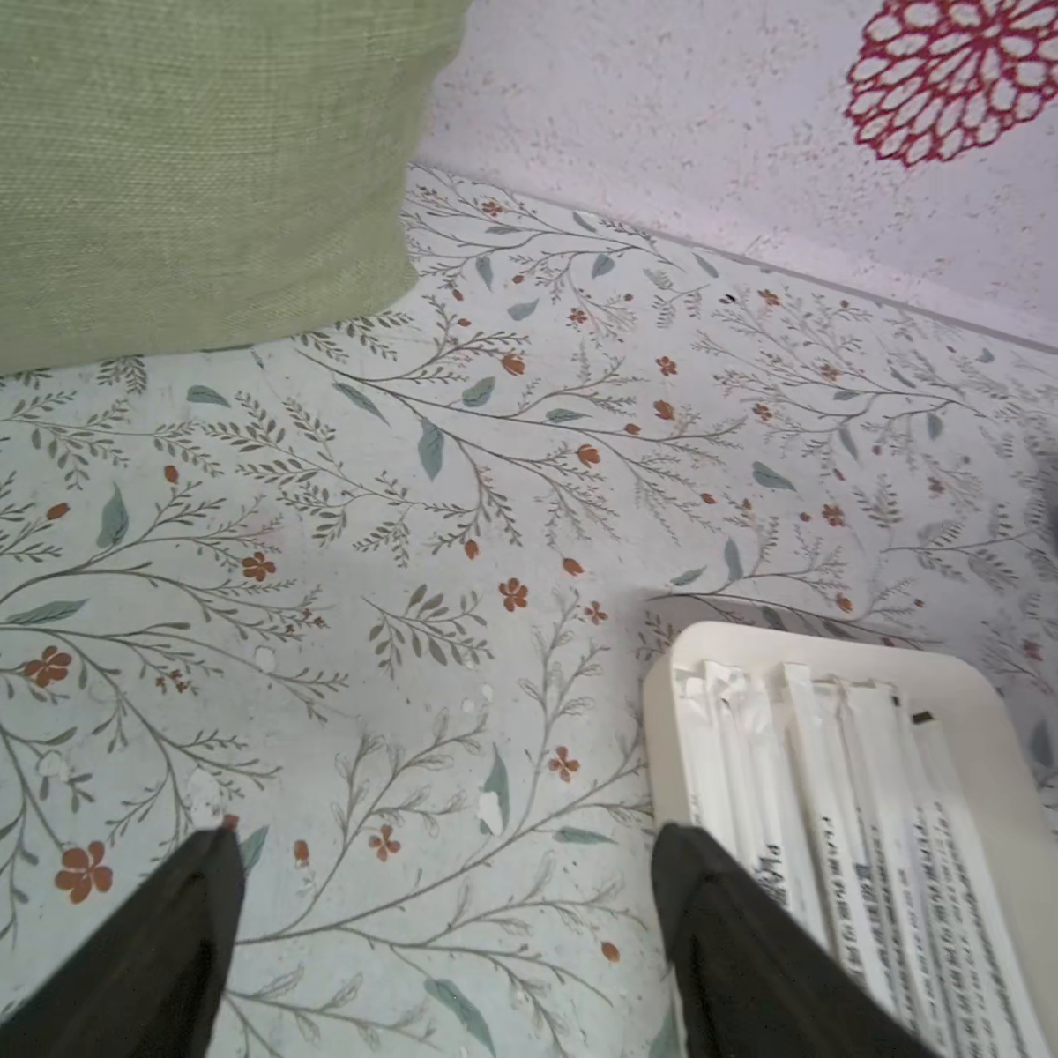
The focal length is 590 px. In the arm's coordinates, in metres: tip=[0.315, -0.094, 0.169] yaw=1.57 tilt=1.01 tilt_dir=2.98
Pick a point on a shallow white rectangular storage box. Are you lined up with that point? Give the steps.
Shallow white rectangular storage box: pixel (941, 685)
Spot straight below the gripper: (371, 874)
Gap right in the picture ~ 0.286 m
Gap up in the picture ~ 0.079 m
Picture right, in the arm's axes = (cos(yaw), sin(yaw)) = (cos(1.57), sin(1.57)) = (0.001, 1.000)
Picture up, in the arm's axes = (-sin(yaw), cos(yaw)) = (-1.000, 0.001)
Move = gap right * picture right + gap up * picture up = 0.286 * (0.001, 1.000) + 0.079 * (-1.000, 0.001) = (-0.079, 0.286) m
Goal = tip + move = (0.315, -0.094) + (-0.079, 0.286) = (0.236, 0.192) m
Length of the move = sqrt((-0.079)**2 + 0.286**2) = 0.297 m
Lined up (within 0.02 m)? 0.297 >= 0.02, so no
